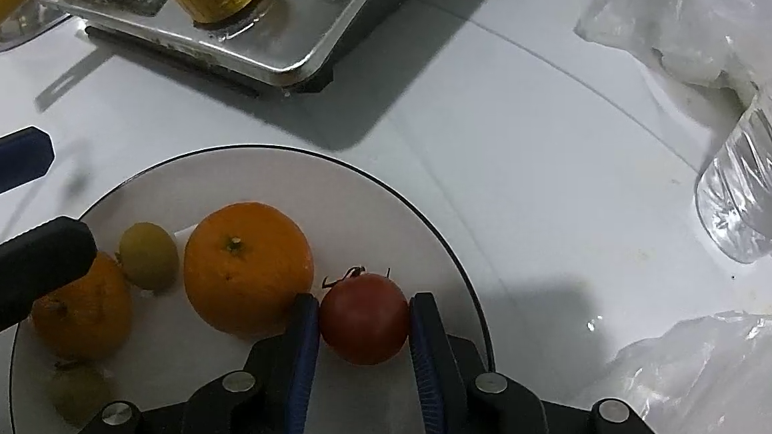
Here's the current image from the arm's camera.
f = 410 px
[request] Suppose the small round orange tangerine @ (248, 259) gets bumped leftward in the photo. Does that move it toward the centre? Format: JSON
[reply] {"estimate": "no"}
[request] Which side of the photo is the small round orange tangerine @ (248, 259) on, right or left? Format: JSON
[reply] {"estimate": "left"}
